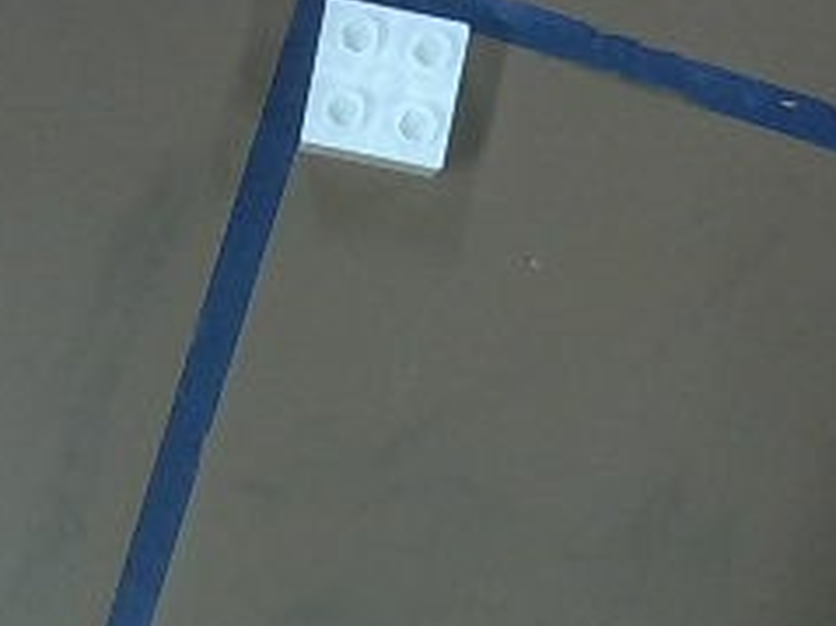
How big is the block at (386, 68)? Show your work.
Real span ≈ 3.3 cm
Endpoints: (368, 163), (398, 13)
Span in pixels = sqrt((398 - 368)^2 + (163 - 13)^2) = 153 px
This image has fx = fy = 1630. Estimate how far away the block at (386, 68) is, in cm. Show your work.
Distance from the camera = focal length * real span / span in pixels = 1630 * 3.3 / 153 = 35.2 cm
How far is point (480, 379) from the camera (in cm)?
38.1
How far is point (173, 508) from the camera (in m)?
0.381
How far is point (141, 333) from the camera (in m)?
0.376
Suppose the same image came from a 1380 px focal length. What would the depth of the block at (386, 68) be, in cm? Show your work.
Distance from the camera = focal length * real span / span in pixels = 1380 * 3.3 / 153 = 29.8 cm
